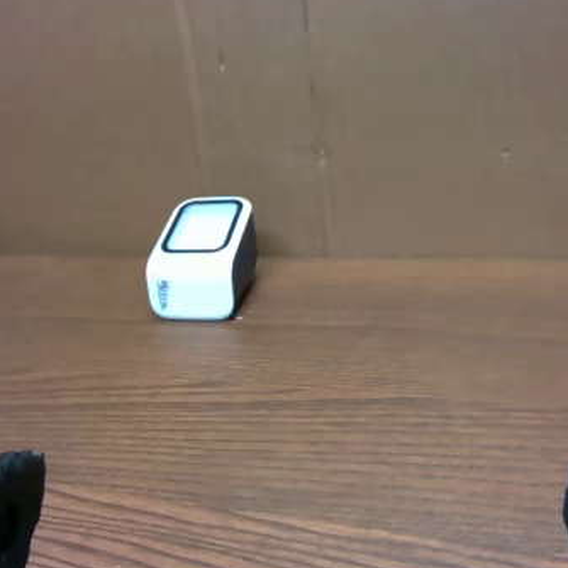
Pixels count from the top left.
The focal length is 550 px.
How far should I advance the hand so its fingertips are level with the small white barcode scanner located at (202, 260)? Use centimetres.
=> 41.0
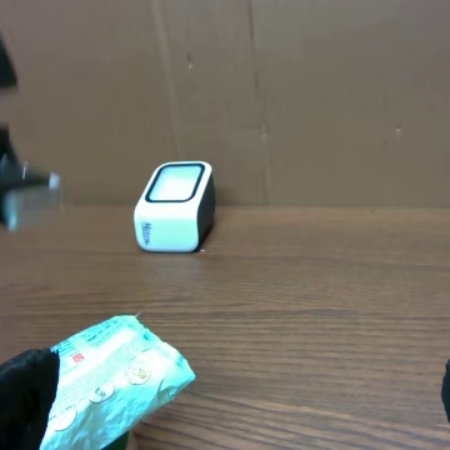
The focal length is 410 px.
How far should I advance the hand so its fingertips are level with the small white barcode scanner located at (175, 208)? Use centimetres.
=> 41.0
